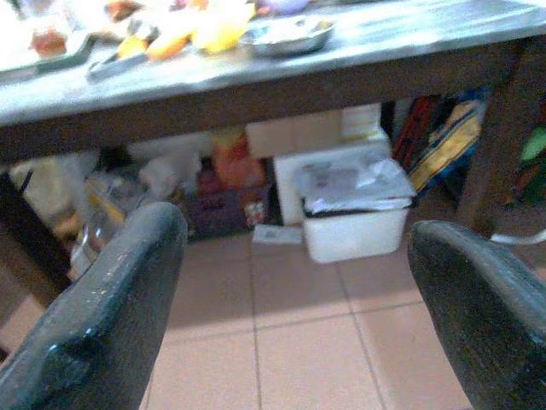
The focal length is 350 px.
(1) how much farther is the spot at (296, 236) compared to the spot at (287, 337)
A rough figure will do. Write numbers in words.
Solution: Two hundred sixty-six millimetres.
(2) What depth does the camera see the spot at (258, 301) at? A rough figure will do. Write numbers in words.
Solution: Nine hundred ninety-one millimetres.
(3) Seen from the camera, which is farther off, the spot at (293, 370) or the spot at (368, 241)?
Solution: The spot at (368, 241).
